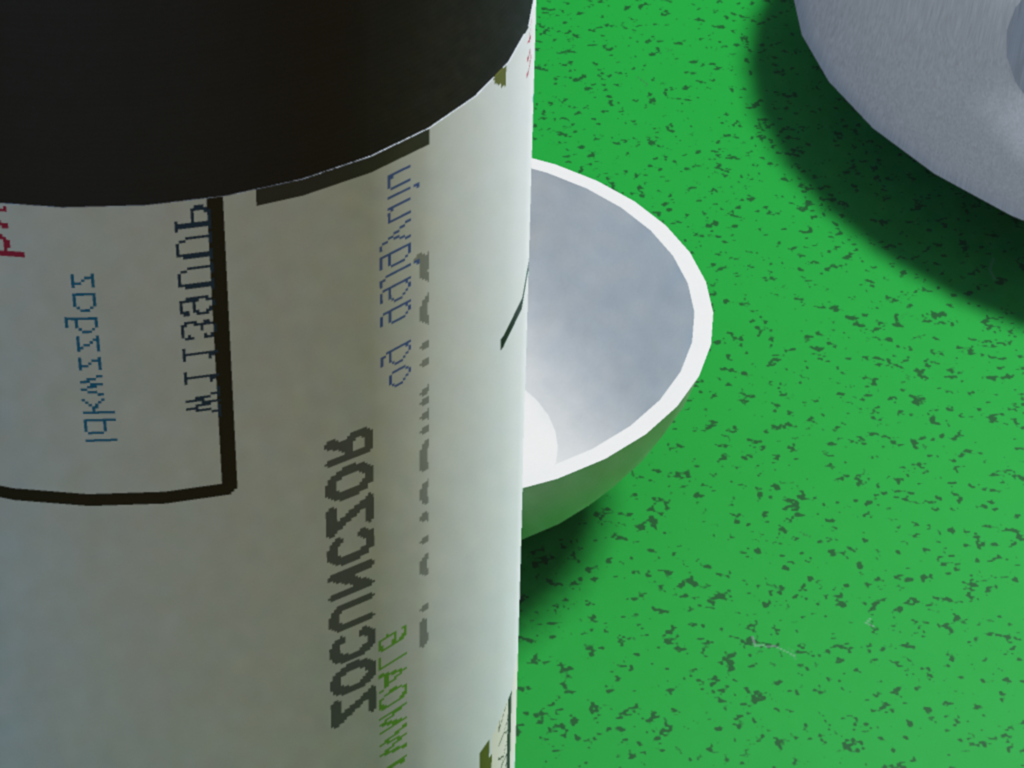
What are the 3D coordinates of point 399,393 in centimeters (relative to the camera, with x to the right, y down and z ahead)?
(-1.2, 0.1, 28.9)

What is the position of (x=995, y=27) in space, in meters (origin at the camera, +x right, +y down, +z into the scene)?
(0.104, -0.076, 0.598)

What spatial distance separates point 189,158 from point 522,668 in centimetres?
19.4

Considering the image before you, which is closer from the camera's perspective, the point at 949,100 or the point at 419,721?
the point at 419,721

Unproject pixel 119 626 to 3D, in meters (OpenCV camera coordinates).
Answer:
(-0.041, 0.025, 0.292)

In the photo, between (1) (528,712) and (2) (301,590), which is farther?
(1) (528,712)

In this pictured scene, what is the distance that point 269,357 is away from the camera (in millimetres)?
276

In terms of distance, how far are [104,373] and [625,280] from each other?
223 millimetres

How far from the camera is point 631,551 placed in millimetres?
464

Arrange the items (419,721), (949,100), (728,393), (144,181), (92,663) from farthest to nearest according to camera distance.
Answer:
(949,100)
(728,393)
(419,721)
(92,663)
(144,181)

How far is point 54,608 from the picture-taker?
29.1 cm

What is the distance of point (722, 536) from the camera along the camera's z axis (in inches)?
18.39

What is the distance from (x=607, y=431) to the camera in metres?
0.473

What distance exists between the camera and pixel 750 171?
0.559 metres

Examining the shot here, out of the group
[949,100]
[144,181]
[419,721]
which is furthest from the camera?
[949,100]

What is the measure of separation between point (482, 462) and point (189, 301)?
0.171 feet

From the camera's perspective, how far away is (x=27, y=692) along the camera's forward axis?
0.981ft

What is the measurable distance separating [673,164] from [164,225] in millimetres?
306

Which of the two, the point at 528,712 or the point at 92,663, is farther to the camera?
the point at 528,712

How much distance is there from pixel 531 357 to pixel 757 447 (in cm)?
4.3

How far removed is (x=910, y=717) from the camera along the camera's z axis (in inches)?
17.04

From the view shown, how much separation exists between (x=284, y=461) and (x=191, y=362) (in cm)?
1.7

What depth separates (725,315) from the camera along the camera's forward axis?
51.9cm
